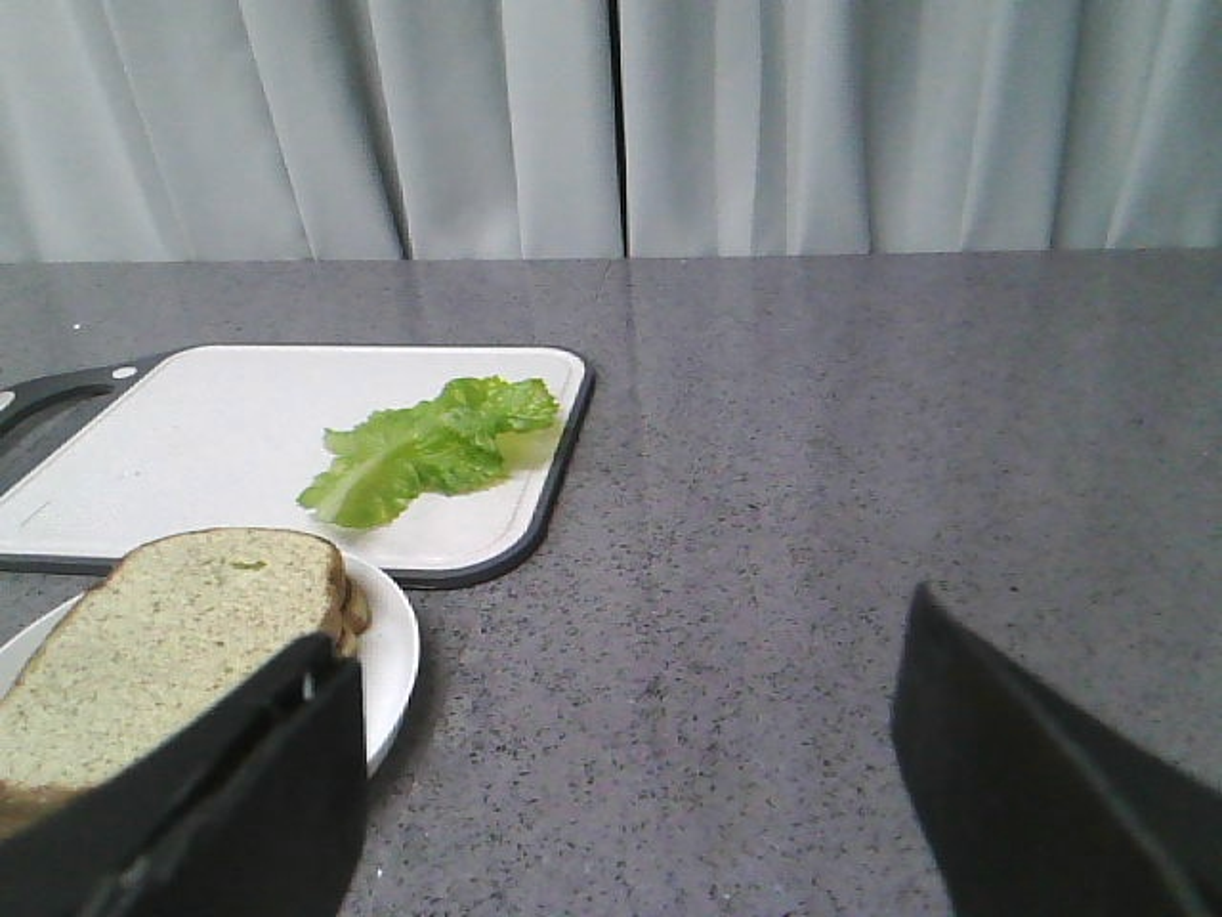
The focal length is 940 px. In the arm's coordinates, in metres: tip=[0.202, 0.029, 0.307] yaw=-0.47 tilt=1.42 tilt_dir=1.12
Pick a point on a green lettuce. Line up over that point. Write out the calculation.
Green lettuce: pixel (434, 447)
Going straight down, the gripper lands: below the picture
Offset right in the picture ≈ -0.116 m
Offset up in the picture ≈ 0.356 m
Picture right, in the arm's axes = (cos(yaw), sin(yaw)) = (cos(-0.47), sin(-0.47)) = (0.892, -0.453)
Picture up, in the arm's axes = (-sin(yaw), cos(yaw)) = (0.453, 0.892)
Move = offset right · picture right + offset up · picture up = -0.116 · (0.892, -0.453) + 0.356 · (0.453, 0.892) = (0.058, 0.370) m
Goal = tip + move = (0.202, 0.029) + (0.058, 0.370) = (0.260, 0.399) m
Length of the move = √(0.058² + 0.370²) = 0.375 m
Lined up before the move (within 0.02 m)? 0.375 ≥ 0.02, so no
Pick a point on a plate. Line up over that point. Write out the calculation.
Plate: pixel (388, 654)
Going straight down, the gripper lands: below the picture
Offset right in the picture ≈ -0.112 m
Offset up in the picture ≈ 0.207 m
Picture right, in the arm's axes = (cos(yaw), sin(yaw)) = (cos(-0.47), sin(-0.47)) = (0.892, -0.453)
Picture up, in the arm's axes = (-sin(yaw), cos(yaw)) = (0.453, 0.892)
Move = offset right · picture right + offset up · picture up = -0.112 · (0.892, -0.453) + 0.207 · (0.453, 0.892) = (-0.006, 0.235) m
Goal = tip + move = (0.202, 0.029) + (-0.006, 0.235) = (0.196, 0.264) m
Length of the move = √((-0.006)² + 0.235²) = 0.235 m
Lined up before the move (within 0.02 m)? 0.235 ≥ 0.02, so no
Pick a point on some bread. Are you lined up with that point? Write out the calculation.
Bread: pixel (197, 606)
Going straight down, the gripper lands: below the picture
Offset right in the picture ≈ -0.184 m
Offset up in the picture ≈ 0.210 m
Picture right, in the arm's axes = (cos(yaw), sin(yaw)) = (cos(-0.47), sin(-0.47)) = (0.892, -0.453)
Picture up, in the arm's axes = (-sin(yaw), cos(yaw)) = (0.453, 0.892)
Move = offset right · picture right + offset up · picture up = -0.184 · (0.892, -0.453) + 0.210 · (0.453, 0.892) = (-0.069, 0.271) m
Goal = tip + move = (0.202, 0.029) + (-0.069, 0.271) = (0.133, 0.300) m
Length of the move = √((-0.069)² + 0.271²) = 0.280 m
Lined up (within 0.02 m)? 0.280 ≥ 0.02, so no
